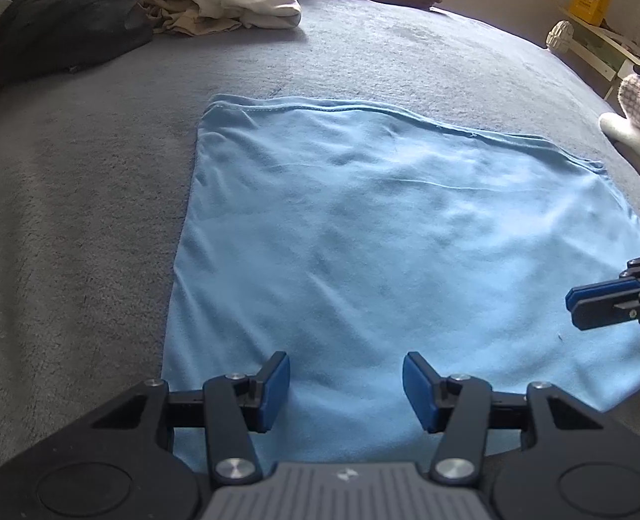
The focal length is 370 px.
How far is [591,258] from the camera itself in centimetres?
25.4

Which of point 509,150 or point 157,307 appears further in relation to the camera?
point 509,150

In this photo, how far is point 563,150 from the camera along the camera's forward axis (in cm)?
36.3

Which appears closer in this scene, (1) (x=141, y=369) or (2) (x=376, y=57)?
(1) (x=141, y=369)

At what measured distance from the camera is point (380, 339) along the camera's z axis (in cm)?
18.5

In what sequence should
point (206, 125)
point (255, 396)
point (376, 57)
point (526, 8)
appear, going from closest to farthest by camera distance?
point (255, 396), point (206, 125), point (376, 57), point (526, 8)

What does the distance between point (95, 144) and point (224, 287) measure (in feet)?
0.584

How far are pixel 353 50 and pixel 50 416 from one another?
19.69 inches

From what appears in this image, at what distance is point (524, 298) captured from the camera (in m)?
0.218

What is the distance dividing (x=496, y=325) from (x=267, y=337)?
0.134 metres

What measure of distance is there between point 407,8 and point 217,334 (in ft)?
2.915

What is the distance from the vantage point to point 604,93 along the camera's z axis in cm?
112.8

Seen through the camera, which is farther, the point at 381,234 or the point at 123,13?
the point at 123,13

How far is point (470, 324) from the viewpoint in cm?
19.9

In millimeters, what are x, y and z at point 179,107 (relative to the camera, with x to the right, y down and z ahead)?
(-125, -133, 287)

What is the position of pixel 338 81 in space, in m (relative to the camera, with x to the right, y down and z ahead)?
(0.017, -0.190, 0.360)

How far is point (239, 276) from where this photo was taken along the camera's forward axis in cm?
19.2

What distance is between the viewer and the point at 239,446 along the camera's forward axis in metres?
0.064

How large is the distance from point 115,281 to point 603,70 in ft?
5.878

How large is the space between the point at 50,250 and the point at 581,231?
1.367 feet

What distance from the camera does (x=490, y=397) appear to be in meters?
0.079

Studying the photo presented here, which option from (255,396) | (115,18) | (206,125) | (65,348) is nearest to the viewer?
(255,396)

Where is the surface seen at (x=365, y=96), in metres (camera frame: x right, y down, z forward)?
(0.045, -0.166, 0.348)
